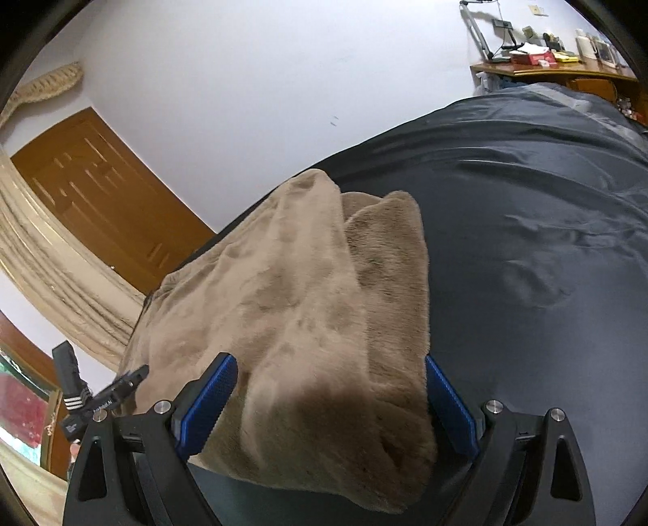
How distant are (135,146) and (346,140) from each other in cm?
150.8

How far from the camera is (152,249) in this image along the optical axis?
1.29m

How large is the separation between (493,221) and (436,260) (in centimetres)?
5.6

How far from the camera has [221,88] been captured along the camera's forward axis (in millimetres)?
1017

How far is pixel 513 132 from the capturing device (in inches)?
7.29

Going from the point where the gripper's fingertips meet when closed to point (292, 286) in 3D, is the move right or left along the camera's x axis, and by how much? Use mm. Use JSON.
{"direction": "left", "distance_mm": 24}

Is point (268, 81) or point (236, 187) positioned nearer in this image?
point (268, 81)

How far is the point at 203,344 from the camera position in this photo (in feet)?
0.62

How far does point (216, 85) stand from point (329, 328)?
1.60 m

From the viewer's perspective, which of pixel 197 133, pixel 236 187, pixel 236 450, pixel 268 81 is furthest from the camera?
pixel 236 187

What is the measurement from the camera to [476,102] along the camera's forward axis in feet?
0.84

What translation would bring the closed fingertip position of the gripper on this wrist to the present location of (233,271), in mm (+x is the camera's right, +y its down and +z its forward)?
(-96, -49, 110)

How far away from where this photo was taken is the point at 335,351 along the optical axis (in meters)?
0.10

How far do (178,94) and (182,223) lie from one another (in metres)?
0.93

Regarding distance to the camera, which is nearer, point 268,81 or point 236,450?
point 236,450

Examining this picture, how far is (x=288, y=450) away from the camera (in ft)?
0.29

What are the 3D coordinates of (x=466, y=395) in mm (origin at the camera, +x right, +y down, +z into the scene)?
(49, 40, 73)

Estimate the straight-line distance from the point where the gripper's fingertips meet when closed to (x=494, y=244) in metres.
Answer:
0.13

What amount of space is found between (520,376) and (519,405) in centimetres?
1.5

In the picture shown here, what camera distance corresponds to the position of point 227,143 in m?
1.29

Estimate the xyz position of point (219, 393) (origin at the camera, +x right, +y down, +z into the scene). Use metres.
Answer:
(-0.044, 0.044, 0.087)

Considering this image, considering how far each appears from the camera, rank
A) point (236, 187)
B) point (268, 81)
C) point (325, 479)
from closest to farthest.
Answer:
point (325, 479)
point (268, 81)
point (236, 187)

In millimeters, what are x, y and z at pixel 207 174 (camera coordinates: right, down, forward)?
(-814, -737, 1442)

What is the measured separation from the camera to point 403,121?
1.17 m

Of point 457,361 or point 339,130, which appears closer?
point 457,361

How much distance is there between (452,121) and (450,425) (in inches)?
13.94

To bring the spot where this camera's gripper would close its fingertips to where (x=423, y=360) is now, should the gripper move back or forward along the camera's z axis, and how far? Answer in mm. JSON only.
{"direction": "back", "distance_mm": 27}
